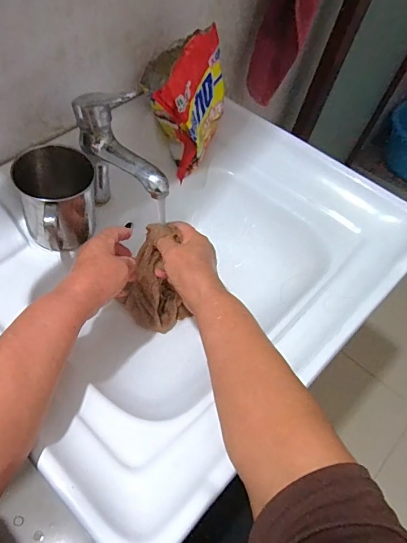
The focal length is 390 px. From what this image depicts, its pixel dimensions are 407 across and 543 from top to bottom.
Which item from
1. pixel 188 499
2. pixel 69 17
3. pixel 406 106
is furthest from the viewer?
pixel 406 106

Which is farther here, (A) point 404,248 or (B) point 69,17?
(A) point 404,248

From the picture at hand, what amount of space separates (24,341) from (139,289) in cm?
25.6

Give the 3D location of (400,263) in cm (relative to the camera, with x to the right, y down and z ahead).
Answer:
(25.8, -0.5, 57.2)

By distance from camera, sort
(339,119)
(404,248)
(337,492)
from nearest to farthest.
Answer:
1. (337,492)
2. (404,248)
3. (339,119)

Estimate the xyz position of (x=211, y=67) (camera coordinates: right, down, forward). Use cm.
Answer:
(0.5, -29.2, 61.3)

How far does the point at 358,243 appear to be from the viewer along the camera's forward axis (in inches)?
24.42

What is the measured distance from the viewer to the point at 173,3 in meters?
0.629

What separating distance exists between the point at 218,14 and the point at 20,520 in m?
1.164

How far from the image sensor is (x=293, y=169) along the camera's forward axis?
0.714m

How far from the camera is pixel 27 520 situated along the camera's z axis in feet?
2.862

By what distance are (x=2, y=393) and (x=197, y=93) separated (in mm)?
503

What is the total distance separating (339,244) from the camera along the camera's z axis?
626mm

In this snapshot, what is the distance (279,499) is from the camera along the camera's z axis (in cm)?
29.4

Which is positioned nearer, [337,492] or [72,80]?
[337,492]

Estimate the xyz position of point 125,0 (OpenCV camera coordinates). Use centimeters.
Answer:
(-11.0, -36.0, 55.7)

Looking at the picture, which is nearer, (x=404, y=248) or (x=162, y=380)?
(x=162, y=380)

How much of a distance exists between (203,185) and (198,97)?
14.1 cm

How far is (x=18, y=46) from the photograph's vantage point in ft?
1.522

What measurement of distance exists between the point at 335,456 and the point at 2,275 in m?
0.437

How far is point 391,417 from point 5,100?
4.231 feet

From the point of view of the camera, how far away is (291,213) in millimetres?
671

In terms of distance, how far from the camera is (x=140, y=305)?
1.930 feet
